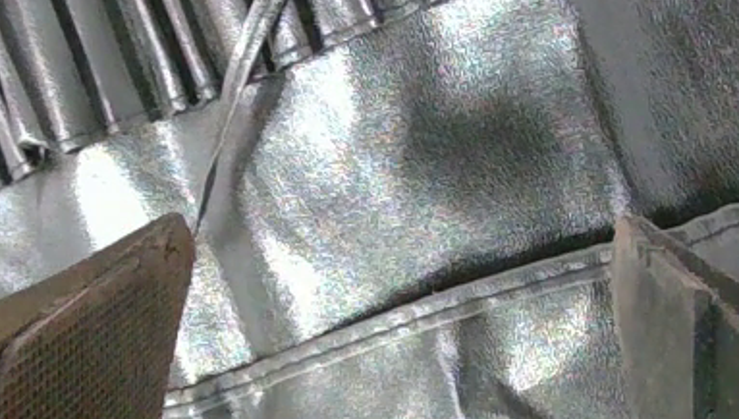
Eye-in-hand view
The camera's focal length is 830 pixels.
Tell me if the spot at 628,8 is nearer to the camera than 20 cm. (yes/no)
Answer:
yes
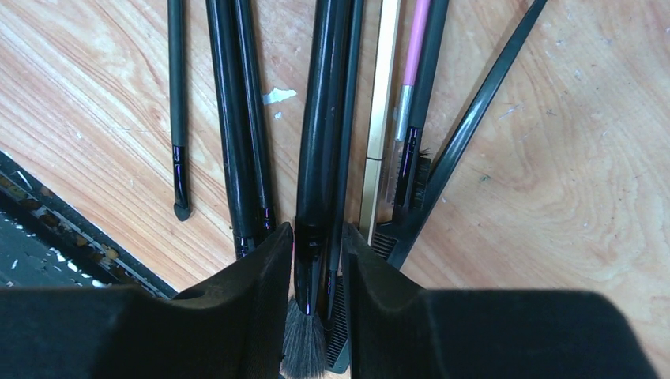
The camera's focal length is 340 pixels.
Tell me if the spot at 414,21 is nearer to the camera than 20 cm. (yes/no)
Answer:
yes
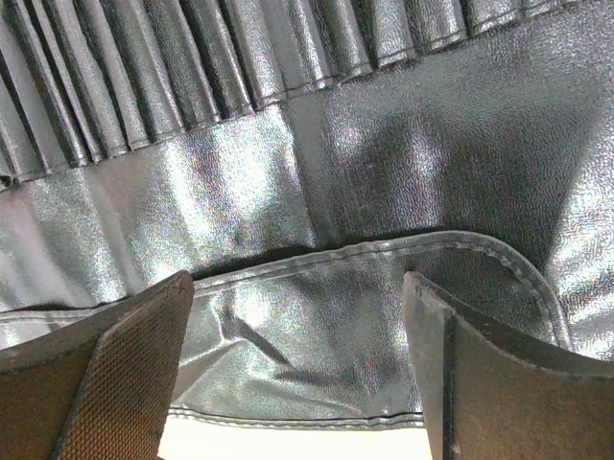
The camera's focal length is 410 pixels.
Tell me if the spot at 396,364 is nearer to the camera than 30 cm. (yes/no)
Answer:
yes
